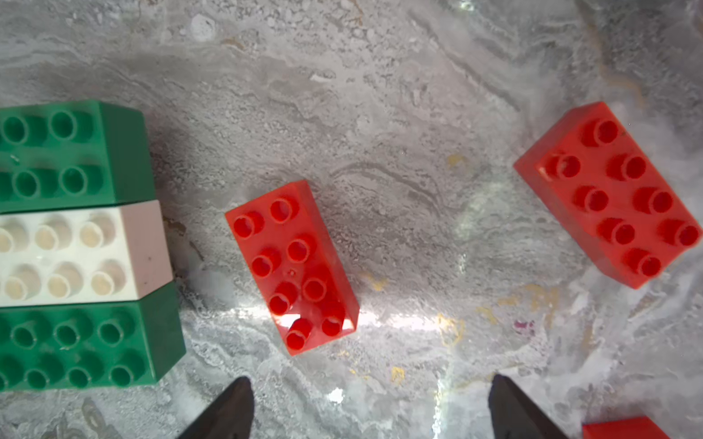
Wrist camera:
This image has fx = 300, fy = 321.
Seen from the camera, the spot at [501, 42] lies at a depth of 12.1 cm.
The depth at the spot at [150, 130] is 14.2 cm.
The depth of the spot at [135, 341] is 11.6 cm.
Seen from the camera, the spot at [455, 263] lies at a depth of 13.7 cm.
Of the spot at [93, 228] and the spot at [174, 231], the one sitting further away is the spot at [174, 231].
